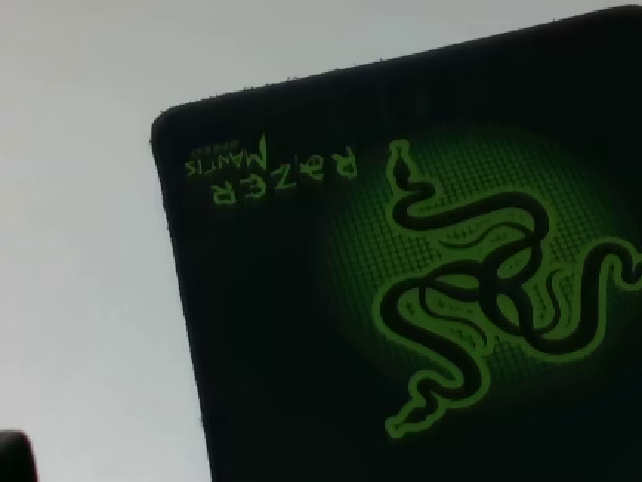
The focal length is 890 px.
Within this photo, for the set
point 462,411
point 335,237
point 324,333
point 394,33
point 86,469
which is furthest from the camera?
point 394,33

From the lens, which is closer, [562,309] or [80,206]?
[562,309]

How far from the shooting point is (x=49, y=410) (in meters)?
0.39

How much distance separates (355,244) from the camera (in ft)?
1.36

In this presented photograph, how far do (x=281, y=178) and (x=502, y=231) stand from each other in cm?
11.0

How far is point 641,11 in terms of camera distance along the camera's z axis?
1.585 feet

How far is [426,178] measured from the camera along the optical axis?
432 mm

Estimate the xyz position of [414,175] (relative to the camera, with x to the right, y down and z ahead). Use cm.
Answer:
(4.6, -3.2, 43.4)

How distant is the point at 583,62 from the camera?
0.47 meters

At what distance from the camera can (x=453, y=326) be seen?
388mm

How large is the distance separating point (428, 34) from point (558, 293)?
170 mm

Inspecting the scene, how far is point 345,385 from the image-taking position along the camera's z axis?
14.84 inches

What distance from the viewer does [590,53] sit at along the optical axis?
0.47 m

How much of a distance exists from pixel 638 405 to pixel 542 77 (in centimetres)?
18.4

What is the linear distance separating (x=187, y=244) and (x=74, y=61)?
0.453 ft

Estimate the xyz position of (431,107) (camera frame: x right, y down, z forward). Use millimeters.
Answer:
(56, -68, 456)

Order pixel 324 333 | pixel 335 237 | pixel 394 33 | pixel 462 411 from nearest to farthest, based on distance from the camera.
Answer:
pixel 462 411, pixel 324 333, pixel 335 237, pixel 394 33

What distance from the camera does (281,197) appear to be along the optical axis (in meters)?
0.43

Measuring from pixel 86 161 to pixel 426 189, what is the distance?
169 mm

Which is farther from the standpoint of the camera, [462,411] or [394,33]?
[394,33]

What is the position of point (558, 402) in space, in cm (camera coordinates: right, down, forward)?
(9.8, 6.7, 36.5)

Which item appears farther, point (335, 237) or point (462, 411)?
point (335, 237)

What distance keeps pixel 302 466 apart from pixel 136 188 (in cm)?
16.5
